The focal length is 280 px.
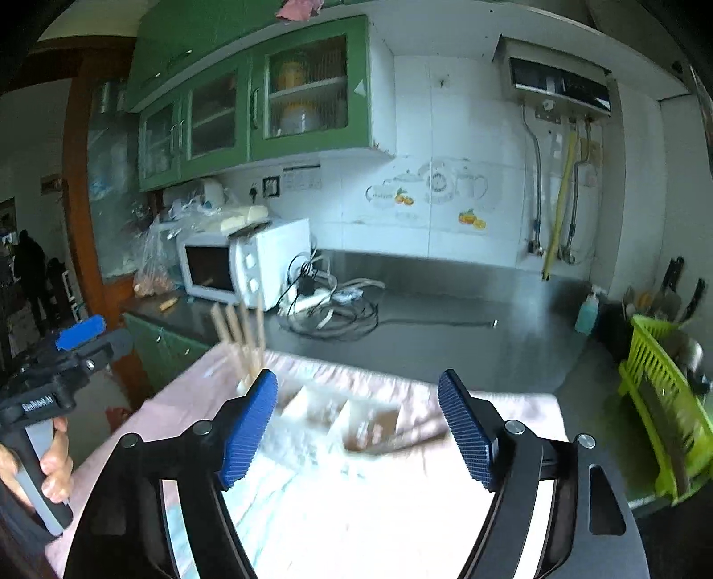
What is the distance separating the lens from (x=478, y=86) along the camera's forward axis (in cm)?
63.3

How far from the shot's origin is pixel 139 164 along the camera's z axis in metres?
0.830

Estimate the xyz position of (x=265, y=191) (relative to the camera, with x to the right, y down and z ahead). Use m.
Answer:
(-0.382, -0.472, 1.052)

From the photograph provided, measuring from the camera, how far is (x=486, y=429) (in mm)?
75

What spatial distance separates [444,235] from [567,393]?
652 millimetres

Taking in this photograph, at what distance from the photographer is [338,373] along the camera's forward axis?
1.805 ft

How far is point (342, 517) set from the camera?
0.273 meters

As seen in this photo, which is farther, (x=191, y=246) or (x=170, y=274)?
(x=170, y=274)

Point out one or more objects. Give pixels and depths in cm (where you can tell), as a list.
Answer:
- green dish rack (664, 401)
- microwave (240, 267): 77.0 cm

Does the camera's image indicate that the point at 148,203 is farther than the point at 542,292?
Yes

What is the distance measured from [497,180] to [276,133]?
72.1cm

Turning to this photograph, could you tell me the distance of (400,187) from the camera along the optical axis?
0.887 meters

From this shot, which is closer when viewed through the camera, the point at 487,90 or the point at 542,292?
the point at 487,90

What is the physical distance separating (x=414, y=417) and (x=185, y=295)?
987 millimetres

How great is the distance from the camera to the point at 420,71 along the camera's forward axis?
0.672 metres

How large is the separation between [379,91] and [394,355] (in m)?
0.696

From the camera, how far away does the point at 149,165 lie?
2.777 ft

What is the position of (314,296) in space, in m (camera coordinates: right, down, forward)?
(-0.131, -0.021, 0.877)
